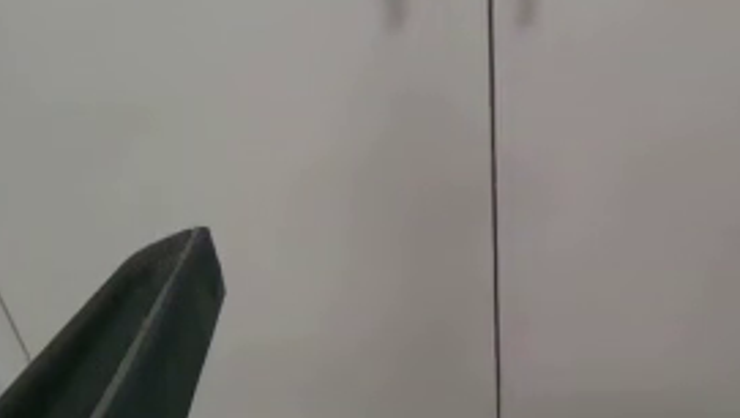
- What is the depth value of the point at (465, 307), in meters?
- around 0.723 meters
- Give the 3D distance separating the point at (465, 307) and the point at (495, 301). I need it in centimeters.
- around 2.5 centimeters
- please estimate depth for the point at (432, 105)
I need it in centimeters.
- around 62.1 centimeters
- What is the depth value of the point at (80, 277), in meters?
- around 0.736 meters
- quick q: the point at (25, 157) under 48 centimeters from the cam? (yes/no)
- no
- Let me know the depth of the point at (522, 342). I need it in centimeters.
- around 74.3 centimeters
